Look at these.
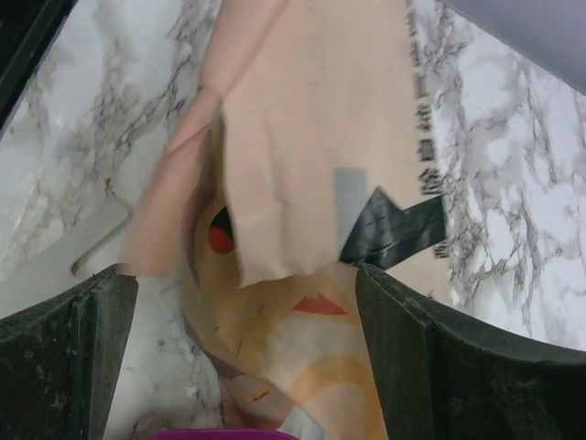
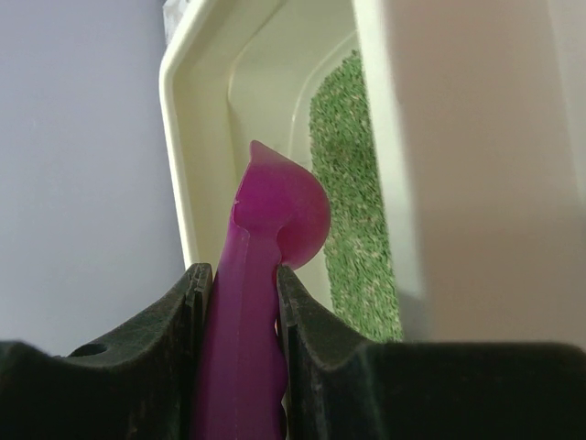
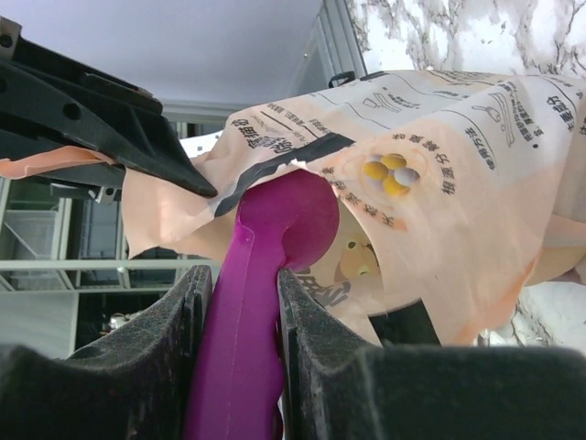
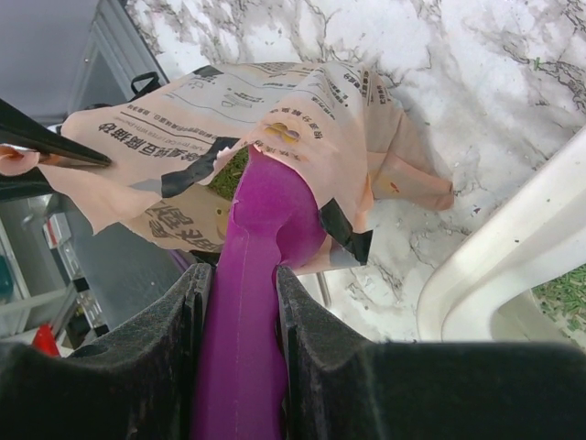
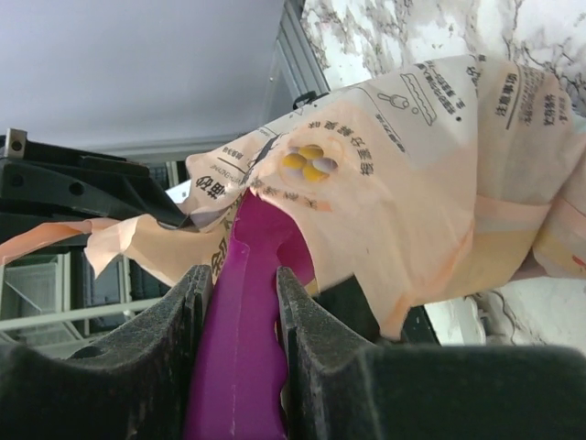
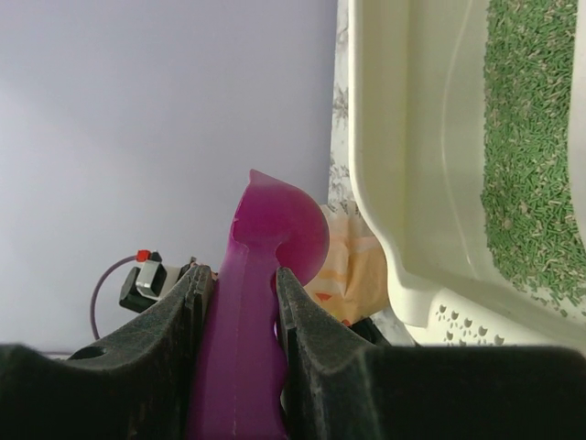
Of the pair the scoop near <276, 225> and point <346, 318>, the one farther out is point <346, 318>.
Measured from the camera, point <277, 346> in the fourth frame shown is 102 millimeters away.
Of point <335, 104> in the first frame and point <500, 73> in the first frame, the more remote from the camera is point <500, 73> in the first frame.
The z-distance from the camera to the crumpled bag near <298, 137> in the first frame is 142 millimeters.
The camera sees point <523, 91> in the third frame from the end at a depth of 291 millimeters.
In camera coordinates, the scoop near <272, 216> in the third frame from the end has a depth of 169 millimeters.
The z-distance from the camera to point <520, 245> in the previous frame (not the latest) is 198 millimeters.
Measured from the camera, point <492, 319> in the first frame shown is 407 millimeters away.
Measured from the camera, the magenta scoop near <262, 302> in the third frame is 116 millimeters away.
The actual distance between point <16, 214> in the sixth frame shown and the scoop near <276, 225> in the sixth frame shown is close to 950 millimeters.
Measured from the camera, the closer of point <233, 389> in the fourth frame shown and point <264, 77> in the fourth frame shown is point <233, 389> in the fourth frame shown.
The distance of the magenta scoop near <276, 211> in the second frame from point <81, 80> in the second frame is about 749 millimeters.
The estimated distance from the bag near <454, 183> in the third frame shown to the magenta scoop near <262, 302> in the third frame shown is 86 millimeters.
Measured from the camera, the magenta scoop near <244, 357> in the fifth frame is 90 millimeters away.
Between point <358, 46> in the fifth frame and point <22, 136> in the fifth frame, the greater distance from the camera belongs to point <358, 46> in the fifth frame.
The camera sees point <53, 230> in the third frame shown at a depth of 1930 millimeters.
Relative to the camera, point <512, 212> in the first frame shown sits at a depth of 460 millimeters.
